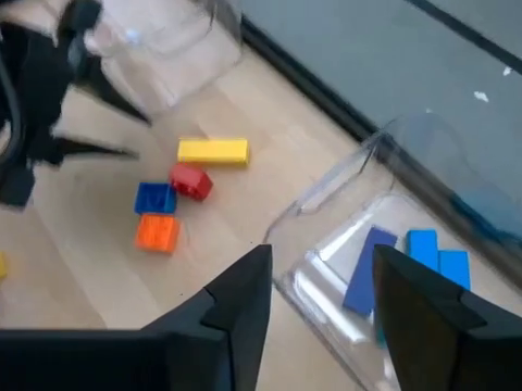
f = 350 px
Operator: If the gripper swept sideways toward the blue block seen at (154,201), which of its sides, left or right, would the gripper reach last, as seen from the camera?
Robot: Left.
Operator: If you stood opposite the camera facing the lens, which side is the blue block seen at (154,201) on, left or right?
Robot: Right.
